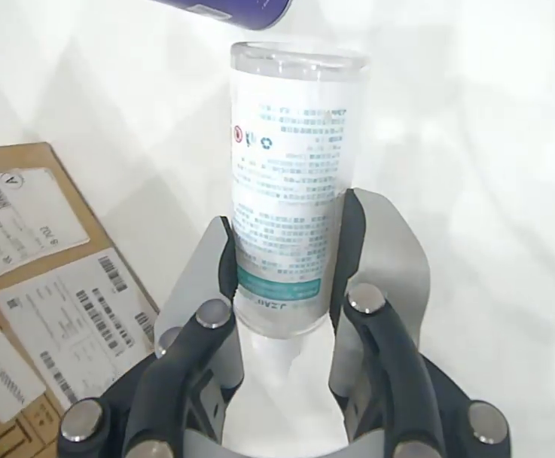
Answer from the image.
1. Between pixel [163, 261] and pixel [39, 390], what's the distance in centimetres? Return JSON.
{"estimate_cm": 11.0}
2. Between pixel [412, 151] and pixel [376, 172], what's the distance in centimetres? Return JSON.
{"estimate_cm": 2.2}
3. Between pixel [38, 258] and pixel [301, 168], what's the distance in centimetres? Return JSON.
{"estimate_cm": 25.1}
